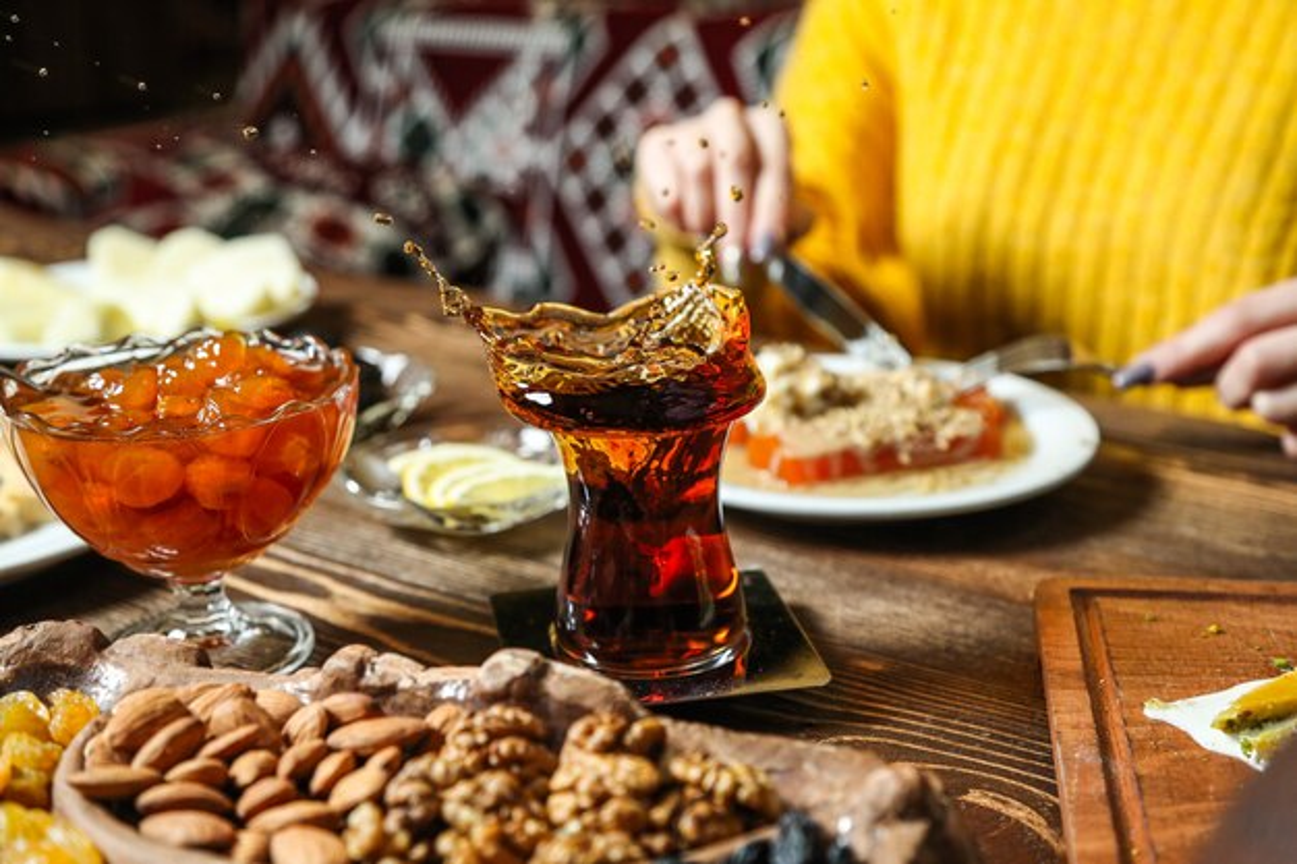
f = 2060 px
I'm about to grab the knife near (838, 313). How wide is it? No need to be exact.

In reality, the knife near (838, 313) is 1 in wide.

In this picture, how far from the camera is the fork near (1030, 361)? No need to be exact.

The distance from the camera to the fork near (1030, 361) is 42 in.

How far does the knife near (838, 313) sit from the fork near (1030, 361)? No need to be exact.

The distance of the fork near (1030, 361) from the knife near (838, 313) is about 5 in.

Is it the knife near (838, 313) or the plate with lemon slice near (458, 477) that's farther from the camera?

Between the knife near (838, 313) and the plate with lemon slice near (458, 477), the object deeper in the scene is the knife.

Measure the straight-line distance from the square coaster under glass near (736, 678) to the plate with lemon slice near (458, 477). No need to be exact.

Taking depth into account, the square coaster under glass near (736, 678) and the plate with lemon slice near (458, 477) are 8 in apart.

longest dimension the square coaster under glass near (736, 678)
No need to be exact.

At its longest, the square coaster under glass near (736, 678) measures roughly 5 in.

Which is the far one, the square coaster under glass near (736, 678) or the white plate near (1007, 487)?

For the square coaster under glass near (736, 678) versus the white plate near (1007, 487), the deeper object is the white plate.

